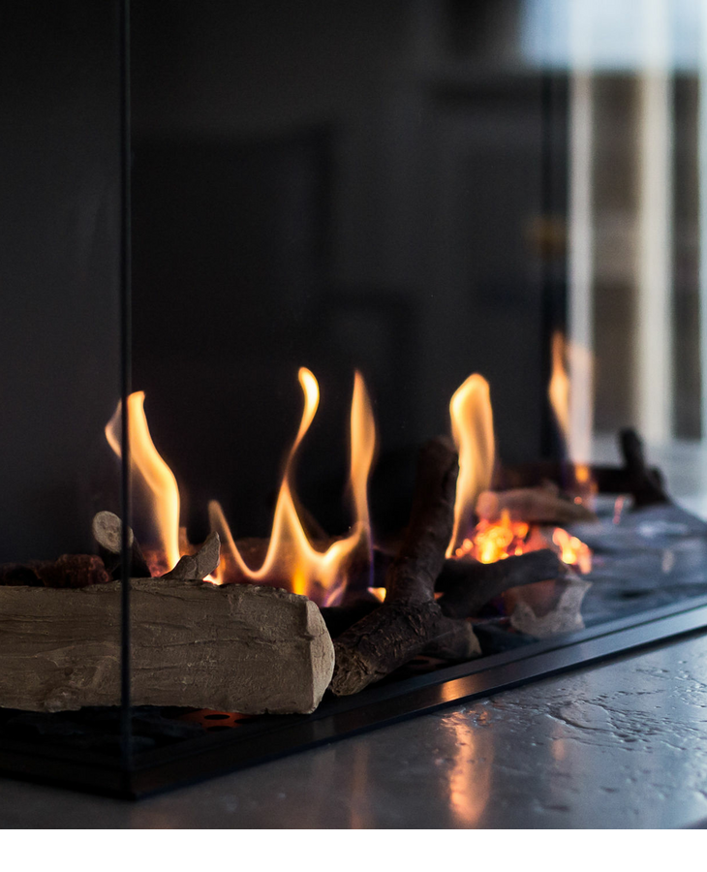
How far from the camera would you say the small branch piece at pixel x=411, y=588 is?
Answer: 163.6 centimetres
